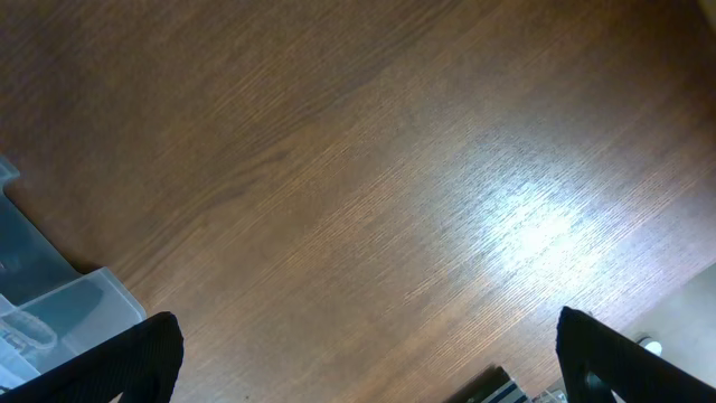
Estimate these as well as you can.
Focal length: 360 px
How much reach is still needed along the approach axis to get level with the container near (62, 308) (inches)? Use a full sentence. In the pointing direction, the distance still to close between the jaws and the container near (62, 308) is 6.0 inches.
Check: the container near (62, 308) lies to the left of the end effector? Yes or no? Yes.
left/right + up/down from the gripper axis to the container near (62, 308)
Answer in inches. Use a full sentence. The gripper should go 9.3 inches to the left and 5.0 inches down.
